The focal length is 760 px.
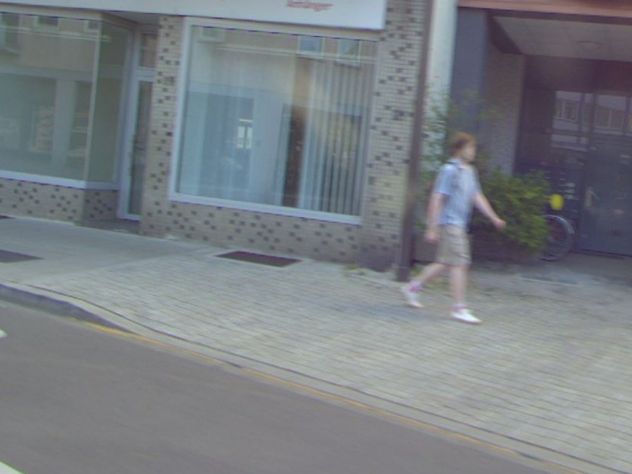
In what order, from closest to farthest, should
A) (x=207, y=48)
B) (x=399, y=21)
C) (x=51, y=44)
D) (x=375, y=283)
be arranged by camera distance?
1. (x=375, y=283)
2. (x=399, y=21)
3. (x=207, y=48)
4. (x=51, y=44)

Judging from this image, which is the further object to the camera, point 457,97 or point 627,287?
point 457,97

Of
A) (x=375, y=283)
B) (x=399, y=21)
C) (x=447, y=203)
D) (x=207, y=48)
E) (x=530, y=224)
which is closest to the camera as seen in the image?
(x=447, y=203)

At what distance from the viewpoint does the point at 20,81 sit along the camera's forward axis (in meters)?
14.1

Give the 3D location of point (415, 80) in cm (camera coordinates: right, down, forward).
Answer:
(125, -189, 948)

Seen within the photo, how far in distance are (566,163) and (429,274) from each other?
275 inches

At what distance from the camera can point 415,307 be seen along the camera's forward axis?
308 inches

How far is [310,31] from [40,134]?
21.4 feet

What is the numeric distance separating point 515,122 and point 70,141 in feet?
27.1

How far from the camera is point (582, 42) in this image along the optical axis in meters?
11.6

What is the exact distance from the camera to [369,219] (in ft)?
32.1

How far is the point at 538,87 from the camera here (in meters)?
13.9

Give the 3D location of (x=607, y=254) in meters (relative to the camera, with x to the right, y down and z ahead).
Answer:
(5.21, 0.33, 13.00)

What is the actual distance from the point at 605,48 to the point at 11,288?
943cm

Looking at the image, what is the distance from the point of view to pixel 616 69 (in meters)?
13.2

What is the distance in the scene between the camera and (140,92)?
1229 centimetres

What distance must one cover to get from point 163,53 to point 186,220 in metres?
2.22

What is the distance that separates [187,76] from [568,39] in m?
5.93

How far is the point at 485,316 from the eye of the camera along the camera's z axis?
7.63 meters

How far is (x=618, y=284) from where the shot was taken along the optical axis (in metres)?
9.90

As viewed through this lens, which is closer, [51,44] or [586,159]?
[586,159]

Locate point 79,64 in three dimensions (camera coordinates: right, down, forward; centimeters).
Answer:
(-424, -310, 1527)

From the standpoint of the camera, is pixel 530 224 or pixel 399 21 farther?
pixel 530 224
